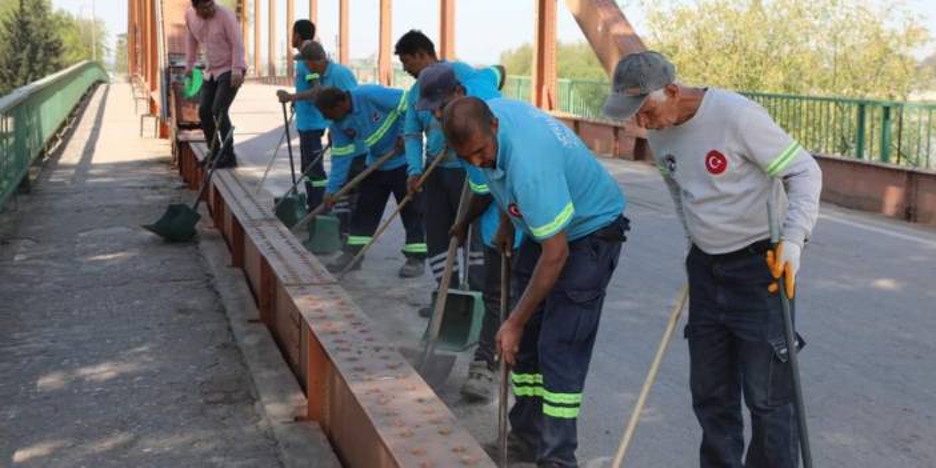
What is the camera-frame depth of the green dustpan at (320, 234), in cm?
867.2
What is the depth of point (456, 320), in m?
5.531
